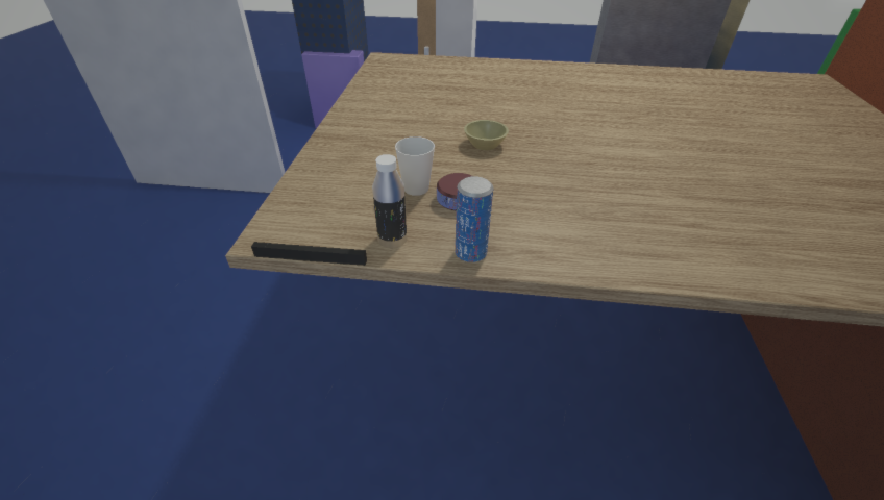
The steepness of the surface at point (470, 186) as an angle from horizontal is 1°.
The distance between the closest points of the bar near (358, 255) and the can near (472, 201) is 143 millimetres.
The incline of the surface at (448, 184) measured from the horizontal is 0°.
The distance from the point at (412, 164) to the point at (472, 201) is 214 millimetres.
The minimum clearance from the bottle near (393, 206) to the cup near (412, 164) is 99 millimetres.
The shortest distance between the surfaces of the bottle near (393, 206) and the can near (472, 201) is 86 millimetres.
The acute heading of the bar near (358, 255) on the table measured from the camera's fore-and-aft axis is 85°.
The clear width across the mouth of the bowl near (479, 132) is 89 millimetres.
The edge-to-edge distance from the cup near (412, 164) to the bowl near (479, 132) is 156 millimetres.
